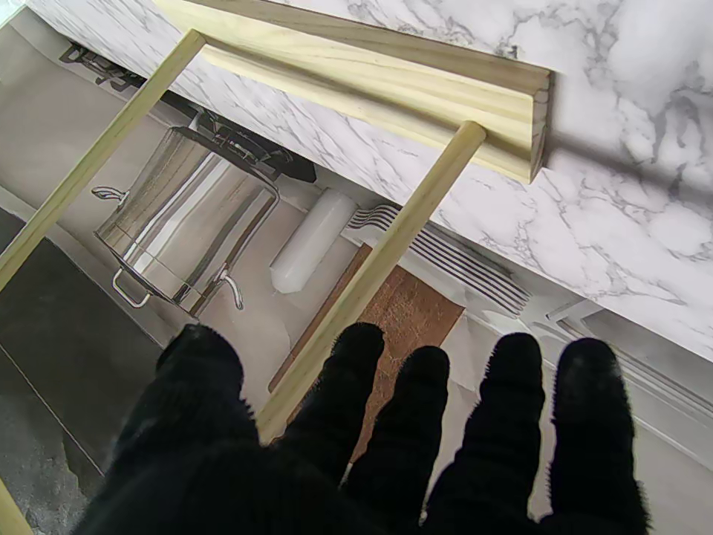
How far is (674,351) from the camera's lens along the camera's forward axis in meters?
0.40

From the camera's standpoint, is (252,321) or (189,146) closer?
(252,321)

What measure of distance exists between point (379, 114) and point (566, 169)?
12.6 cm

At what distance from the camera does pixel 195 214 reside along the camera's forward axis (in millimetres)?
644

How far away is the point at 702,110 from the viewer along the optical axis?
0.503 feet

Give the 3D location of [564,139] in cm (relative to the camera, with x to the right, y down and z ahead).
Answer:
(11.0, -6.8, 21.5)

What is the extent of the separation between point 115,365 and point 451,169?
558 mm

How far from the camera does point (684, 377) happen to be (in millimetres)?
396

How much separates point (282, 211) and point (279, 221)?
17mm

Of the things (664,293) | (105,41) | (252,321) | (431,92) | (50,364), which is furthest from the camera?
(105,41)

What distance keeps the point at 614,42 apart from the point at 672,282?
0.20 meters

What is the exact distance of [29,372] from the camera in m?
0.61

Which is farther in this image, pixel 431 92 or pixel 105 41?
pixel 105 41

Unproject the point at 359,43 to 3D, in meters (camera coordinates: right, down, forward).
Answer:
(0.002, -0.124, 0.230)

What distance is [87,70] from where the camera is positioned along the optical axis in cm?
80.7

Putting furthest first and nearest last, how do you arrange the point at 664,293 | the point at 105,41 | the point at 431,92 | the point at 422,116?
the point at 105,41 → the point at 664,293 → the point at 422,116 → the point at 431,92

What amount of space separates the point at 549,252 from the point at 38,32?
1.04 metres

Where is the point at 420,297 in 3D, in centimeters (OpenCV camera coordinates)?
(7.9, 3.7, 49.2)

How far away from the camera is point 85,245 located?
0.69 meters

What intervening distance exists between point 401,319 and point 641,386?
0.26 metres

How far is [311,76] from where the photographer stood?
29.9 cm

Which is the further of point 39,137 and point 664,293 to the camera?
point 39,137

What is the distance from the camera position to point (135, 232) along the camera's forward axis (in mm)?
665
